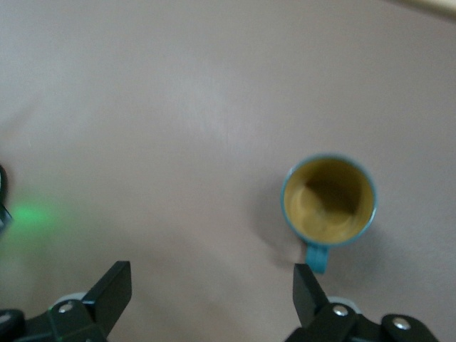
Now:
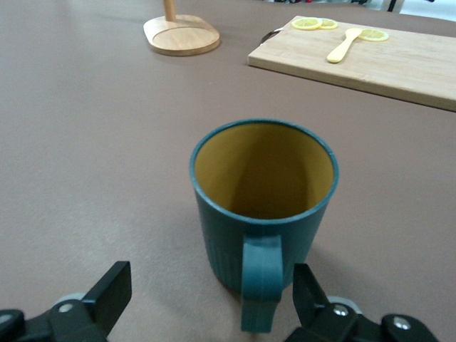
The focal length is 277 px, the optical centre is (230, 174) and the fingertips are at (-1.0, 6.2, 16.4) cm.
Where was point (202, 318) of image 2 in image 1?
[282, 249]
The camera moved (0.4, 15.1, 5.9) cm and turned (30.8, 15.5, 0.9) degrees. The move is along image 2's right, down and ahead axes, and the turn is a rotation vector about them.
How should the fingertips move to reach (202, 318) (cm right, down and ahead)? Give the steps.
Match in image 1: (282, 249)
Lens distortion: small
With the camera's turn undone = (282, 249) rotated by (-30.8, -15.5, -0.9) degrees = (213, 456)
Disparity in y = 456 - 318 = 138 px
Pixels from centre = 456 - 174 = 282 px
Depth = (focal length · move down - pixels from centre · move ahead) / disparity = (277 · 15.1 - 282 · 5.9) / 138 = (4182.7 - 1663.8) / 138 = 2518.9 / 138 = 18.3 cm
Right of the camera ≈ -1.8 cm
Down from the camera ≈ 9.7 cm
Offset = (right, down, depth) - fingertips = (-1.8, 9.7, 18.3) - (-1.0, 6.2, 16.4) = (-0.8, 3.5, 1.9) cm
Between the fingers? no
